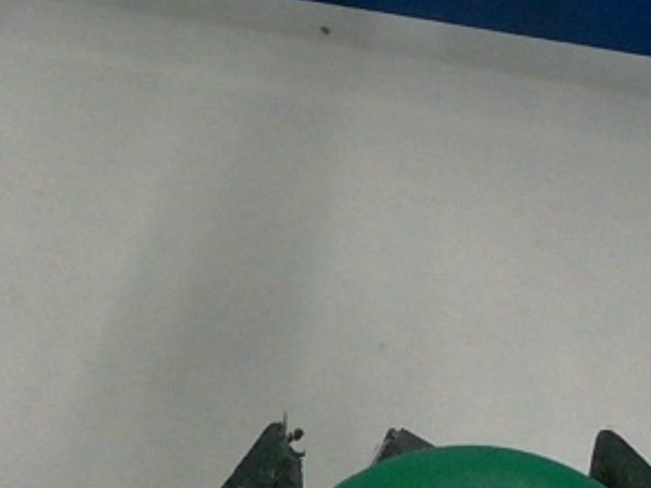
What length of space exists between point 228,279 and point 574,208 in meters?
0.157

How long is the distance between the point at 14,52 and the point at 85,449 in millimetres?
223

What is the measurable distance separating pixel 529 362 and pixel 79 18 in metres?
0.283

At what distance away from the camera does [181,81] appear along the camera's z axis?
430 millimetres

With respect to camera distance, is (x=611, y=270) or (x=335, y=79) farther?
(x=335, y=79)

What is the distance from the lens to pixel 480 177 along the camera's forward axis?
1.320 feet

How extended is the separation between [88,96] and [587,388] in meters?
0.256

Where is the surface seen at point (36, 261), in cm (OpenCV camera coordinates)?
(-11.2, 0.7, 35.1)

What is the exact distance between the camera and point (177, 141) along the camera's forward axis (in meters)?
0.402

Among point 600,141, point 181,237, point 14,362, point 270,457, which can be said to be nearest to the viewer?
point 270,457

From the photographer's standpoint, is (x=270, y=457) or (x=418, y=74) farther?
(x=418, y=74)

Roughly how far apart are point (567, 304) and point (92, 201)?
0.653 ft

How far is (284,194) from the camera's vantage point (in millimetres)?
385

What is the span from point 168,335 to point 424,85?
19.0cm

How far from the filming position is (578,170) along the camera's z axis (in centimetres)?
41.0

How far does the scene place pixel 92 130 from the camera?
404mm

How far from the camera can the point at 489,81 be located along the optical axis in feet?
1.471

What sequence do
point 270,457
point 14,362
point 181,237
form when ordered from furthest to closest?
point 181,237
point 14,362
point 270,457

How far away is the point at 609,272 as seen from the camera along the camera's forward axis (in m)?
0.370

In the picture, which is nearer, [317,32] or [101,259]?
[101,259]

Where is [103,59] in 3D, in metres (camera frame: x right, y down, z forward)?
(-0.107, -0.090, 0.437)

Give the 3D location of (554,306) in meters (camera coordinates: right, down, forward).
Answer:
(0.092, 0.025, 0.355)

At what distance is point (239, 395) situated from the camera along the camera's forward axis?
317 millimetres
